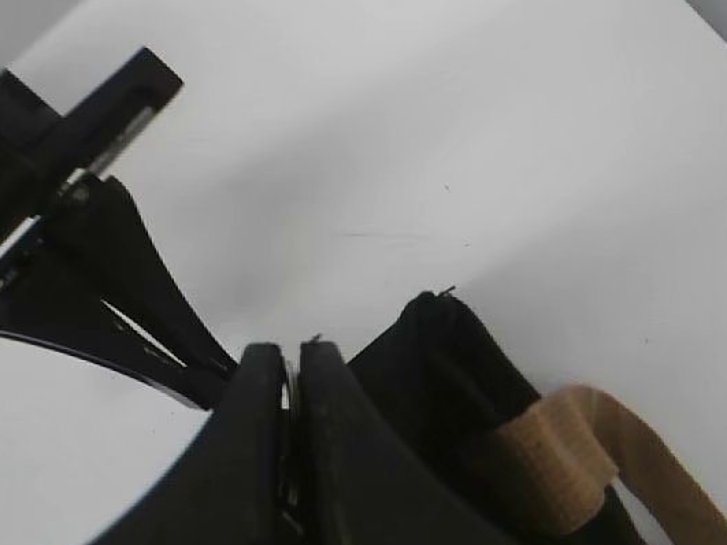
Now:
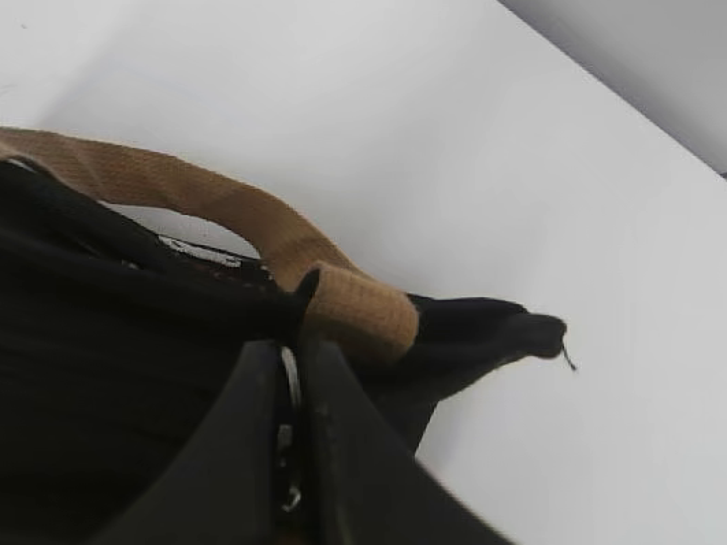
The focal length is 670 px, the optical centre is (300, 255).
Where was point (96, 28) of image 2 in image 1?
[545, 228]
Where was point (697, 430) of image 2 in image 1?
out of view
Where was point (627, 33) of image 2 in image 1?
out of view
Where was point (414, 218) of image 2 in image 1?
out of view
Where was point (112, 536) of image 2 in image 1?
on the gripper
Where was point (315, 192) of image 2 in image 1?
out of view
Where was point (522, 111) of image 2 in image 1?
out of view
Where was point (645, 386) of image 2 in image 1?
out of view
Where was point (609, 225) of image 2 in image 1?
out of view
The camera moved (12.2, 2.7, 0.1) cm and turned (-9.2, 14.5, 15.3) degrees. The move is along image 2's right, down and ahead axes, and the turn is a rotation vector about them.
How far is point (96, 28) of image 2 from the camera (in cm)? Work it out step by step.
Same point in image 1: (545, 228)
Lens distortion: small
Without the rotation = (545, 228) rotated by (9.2, -14.5, -15.3) degrees = (342, 84)
Parallax in x = 342 − 96 = 246 px
Pixels from centre = 342 − 300 = 42 px
Depth = (focal length × move right − pixels from centre × move ahead) ÷ parallax = (670 × 12.2 − 42 × 0.1) ÷ 246 = (8174 − 4.2) ÷ 246 = 8169.8 ÷ 246 = 33.2 cm
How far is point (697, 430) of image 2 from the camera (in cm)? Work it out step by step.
Same point in image 1: out of view, so can't triangulate
Depth ≈ 33.5 cm
